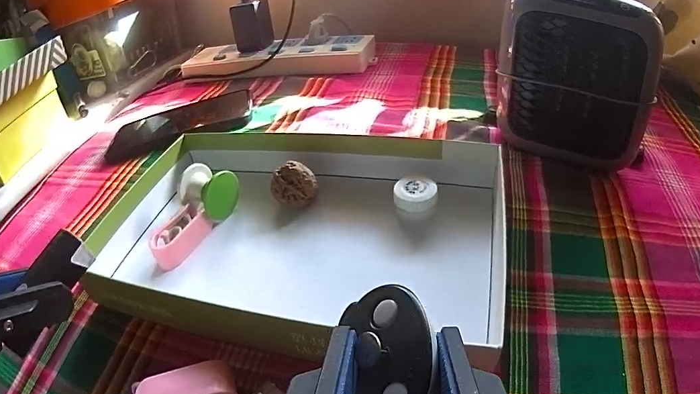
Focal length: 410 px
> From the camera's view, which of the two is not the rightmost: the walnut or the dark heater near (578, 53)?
The walnut.
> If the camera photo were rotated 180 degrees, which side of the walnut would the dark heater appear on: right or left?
Left.
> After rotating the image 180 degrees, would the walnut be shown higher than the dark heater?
Yes.
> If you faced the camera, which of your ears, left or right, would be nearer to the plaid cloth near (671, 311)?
Left.
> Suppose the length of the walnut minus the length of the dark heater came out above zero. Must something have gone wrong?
Yes.
